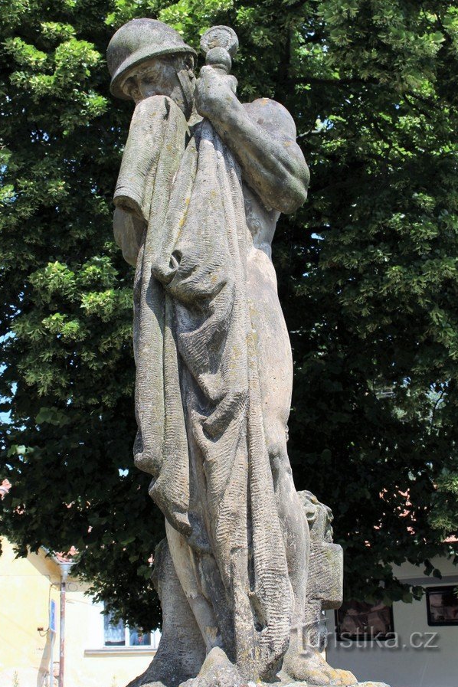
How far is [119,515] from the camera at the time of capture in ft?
33.9

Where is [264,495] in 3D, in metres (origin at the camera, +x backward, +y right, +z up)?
(-3.71, 0.14, -0.58)

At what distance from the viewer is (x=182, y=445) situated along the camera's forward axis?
3.80 m

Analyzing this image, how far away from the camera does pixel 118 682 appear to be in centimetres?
2508

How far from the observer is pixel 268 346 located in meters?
4.04

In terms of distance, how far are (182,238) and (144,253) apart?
19cm

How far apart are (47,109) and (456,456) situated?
5259mm

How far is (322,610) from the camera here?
415cm

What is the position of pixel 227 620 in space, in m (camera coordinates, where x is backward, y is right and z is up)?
(-3.62, 0.00, -1.03)

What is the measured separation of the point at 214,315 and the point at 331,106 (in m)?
7.29

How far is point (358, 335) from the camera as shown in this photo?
1045 centimetres

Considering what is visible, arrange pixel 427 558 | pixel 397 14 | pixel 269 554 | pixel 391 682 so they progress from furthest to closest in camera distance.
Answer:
pixel 391 682, pixel 427 558, pixel 397 14, pixel 269 554

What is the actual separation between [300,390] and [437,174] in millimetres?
2688

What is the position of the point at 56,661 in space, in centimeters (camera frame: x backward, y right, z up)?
(-2534, -450, -827)

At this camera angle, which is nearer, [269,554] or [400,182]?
[269,554]

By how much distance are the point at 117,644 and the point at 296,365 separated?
17168 mm

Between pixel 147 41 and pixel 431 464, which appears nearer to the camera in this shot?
pixel 147 41

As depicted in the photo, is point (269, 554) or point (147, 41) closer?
point (269, 554)

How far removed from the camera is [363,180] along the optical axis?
10514 mm

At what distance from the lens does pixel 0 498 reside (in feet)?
35.2

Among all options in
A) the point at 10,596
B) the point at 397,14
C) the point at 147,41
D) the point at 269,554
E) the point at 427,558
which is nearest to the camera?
the point at 269,554

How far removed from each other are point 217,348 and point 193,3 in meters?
6.22

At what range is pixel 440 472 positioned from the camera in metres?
9.42
